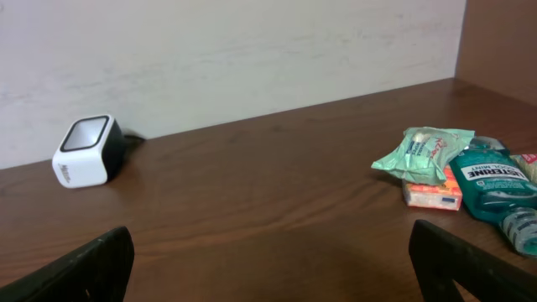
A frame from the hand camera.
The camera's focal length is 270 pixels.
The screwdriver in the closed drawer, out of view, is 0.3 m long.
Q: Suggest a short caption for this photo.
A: Gripper facing items on a wooden table
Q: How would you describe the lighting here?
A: Soft and fairly dim
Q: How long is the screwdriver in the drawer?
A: The screwdriver is 0.3 m long.
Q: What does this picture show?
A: A dark wooden table against a pale wall holds a white and black device on the left and a teal bottle, a pale green packet and an orange box on the right, with black gripper fingers at the bottom edge.
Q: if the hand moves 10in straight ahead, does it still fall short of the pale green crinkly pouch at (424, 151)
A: no
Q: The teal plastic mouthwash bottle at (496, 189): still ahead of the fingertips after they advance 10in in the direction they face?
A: no
